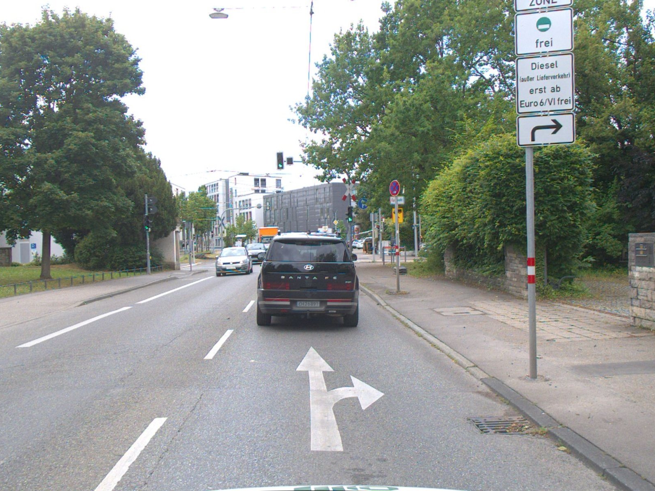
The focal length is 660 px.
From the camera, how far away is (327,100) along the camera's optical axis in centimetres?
3126

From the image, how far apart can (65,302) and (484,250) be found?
12228 millimetres

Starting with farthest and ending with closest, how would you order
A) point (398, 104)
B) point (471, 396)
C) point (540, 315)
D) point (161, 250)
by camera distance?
point (161, 250) > point (398, 104) > point (540, 315) > point (471, 396)

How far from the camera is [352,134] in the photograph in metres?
31.1

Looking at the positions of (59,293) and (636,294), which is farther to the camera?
(59,293)

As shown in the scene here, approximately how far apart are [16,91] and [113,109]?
385cm

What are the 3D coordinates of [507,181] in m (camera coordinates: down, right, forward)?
(-1.43, 4.19, 15.46)

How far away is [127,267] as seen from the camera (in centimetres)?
4071

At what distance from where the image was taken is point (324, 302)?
36.7ft

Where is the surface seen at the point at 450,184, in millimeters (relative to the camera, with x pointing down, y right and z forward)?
(-1721, 3650, 19674)

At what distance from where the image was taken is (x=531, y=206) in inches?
601

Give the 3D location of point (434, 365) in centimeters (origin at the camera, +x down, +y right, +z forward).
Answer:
(145, 137, 846)

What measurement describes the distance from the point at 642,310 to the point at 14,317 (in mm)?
13956

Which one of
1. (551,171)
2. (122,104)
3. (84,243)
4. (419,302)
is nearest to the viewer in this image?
(551,171)

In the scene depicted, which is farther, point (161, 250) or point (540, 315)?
point (161, 250)

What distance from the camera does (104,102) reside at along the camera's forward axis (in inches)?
1145

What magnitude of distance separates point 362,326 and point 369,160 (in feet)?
63.1

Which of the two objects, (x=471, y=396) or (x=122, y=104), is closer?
(x=471, y=396)

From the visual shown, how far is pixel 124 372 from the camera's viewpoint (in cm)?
773

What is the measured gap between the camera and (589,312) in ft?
41.9

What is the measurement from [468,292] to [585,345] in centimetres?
830

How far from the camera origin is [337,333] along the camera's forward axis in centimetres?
1141

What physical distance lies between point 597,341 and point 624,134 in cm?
1456
